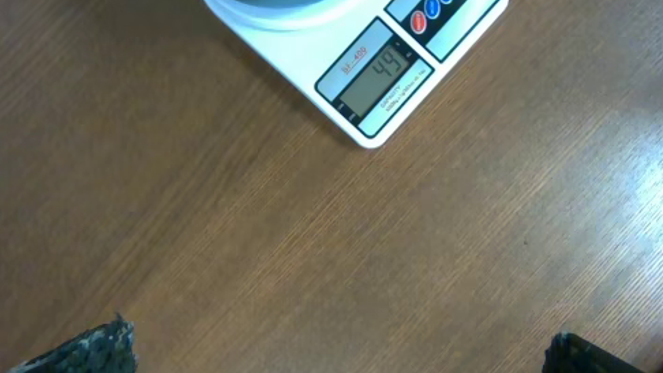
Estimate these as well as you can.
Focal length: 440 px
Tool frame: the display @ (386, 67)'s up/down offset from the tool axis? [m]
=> up: 0.017 metres
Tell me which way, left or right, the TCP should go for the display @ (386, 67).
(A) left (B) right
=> B
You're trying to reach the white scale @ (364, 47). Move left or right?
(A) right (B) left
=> A
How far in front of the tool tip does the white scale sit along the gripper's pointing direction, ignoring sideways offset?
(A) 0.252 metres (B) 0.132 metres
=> A
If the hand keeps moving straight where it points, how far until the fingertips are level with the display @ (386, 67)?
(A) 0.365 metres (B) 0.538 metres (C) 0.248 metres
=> C
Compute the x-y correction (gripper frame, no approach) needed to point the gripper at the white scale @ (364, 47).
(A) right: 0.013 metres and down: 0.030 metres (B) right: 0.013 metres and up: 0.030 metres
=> B
